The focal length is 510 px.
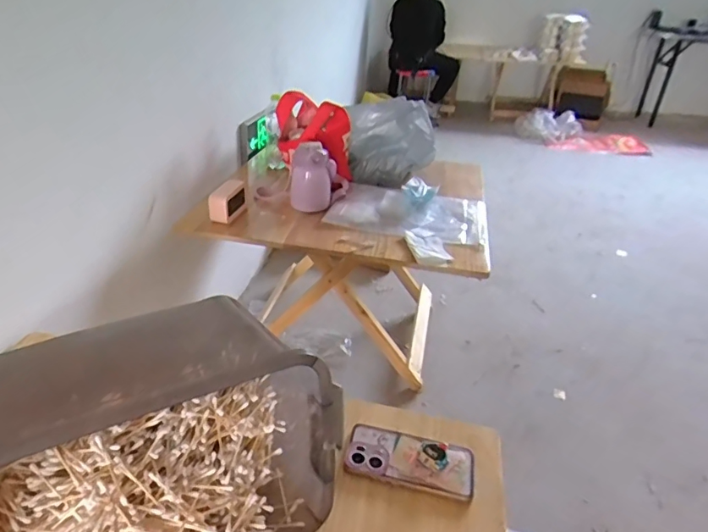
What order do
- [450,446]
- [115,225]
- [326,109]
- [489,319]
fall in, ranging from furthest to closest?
[489,319]
[326,109]
[115,225]
[450,446]

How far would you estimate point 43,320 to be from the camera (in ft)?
3.634

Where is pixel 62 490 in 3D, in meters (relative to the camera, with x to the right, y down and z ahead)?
(-0.277, 0.213, 0.464)

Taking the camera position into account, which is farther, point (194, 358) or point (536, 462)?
point (536, 462)

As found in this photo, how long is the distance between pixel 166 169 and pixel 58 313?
1.566ft

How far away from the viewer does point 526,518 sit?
1.325 meters

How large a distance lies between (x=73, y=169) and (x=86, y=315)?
1.198 ft

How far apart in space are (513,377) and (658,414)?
0.431m

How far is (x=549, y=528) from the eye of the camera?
4.282ft

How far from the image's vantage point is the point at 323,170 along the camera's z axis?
4.488ft

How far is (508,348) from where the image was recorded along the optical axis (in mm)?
1881

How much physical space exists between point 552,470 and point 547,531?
0.173 meters

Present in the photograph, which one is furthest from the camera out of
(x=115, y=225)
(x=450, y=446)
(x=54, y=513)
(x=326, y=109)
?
(x=326, y=109)

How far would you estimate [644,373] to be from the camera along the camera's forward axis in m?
1.884

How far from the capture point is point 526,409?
5.398 ft

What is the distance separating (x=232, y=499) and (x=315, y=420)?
126 mm

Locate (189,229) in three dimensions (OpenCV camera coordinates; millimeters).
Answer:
(-424, -93, 1291)

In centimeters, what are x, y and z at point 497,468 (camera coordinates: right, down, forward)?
(18.7, 26.4, 69.0)

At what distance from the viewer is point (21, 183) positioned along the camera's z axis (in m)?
1.132

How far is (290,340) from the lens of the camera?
1.777 meters

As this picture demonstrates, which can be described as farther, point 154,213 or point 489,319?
point 489,319

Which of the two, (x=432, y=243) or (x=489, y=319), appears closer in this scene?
(x=432, y=243)

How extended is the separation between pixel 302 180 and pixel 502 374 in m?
0.966
